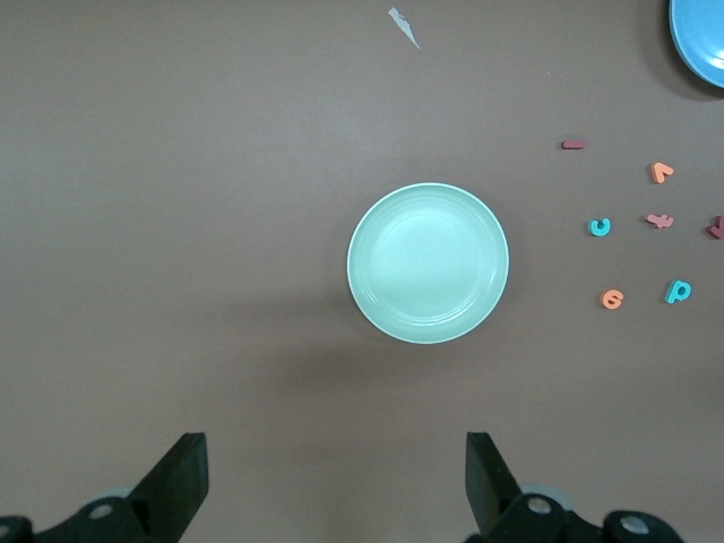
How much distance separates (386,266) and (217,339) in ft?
0.780

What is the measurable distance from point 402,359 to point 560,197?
0.288m

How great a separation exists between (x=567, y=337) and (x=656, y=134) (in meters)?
0.277

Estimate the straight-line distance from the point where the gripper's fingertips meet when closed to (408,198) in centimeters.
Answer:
40.4

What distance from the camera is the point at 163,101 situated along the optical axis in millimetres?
517

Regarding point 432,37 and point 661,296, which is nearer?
point 432,37

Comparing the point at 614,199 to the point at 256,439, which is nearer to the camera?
the point at 614,199

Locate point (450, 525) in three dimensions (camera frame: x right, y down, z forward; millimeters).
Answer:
(122, 355, 620)

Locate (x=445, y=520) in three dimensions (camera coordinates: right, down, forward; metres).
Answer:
(0.113, 0.347, 0.619)

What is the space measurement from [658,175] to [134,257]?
2.178ft

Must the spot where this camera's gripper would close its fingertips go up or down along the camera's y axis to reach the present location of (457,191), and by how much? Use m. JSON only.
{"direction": "up", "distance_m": 0.162}

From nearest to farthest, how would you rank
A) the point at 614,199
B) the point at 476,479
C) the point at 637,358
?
the point at 476,479
the point at 614,199
the point at 637,358

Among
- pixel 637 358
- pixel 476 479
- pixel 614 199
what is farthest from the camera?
pixel 637 358

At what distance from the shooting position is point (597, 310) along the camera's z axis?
0.574m

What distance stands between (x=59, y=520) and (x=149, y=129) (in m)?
0.546

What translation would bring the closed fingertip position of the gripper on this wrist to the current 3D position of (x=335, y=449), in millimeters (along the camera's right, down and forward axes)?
(-31, 174, 432)

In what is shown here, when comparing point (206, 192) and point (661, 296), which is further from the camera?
point (661, 296)

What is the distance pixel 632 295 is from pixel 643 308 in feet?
0.076

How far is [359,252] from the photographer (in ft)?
1.756

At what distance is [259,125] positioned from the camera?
20.64 inches

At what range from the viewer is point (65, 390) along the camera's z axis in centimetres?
57.2

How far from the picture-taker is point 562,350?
0.582 metres

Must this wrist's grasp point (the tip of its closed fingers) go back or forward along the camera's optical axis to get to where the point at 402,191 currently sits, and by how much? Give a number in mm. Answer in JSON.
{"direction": "forward", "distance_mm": 354}

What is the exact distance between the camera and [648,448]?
0.609m

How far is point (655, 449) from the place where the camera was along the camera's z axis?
609 mm

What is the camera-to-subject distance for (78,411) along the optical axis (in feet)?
1.895

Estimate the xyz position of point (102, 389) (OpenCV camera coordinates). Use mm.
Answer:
(-347, 149, 574)
